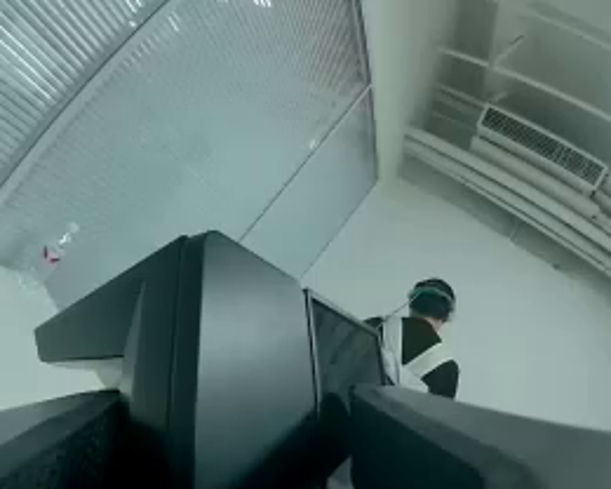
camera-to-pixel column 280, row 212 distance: 1.9 meters
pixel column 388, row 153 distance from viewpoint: 2.8 meters
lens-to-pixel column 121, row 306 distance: 0.1 meters
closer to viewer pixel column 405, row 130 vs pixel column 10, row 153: pixel column 10, row 153
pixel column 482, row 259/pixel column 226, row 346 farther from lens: pixel column 482, row 259
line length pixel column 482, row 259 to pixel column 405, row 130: 1.2 meters
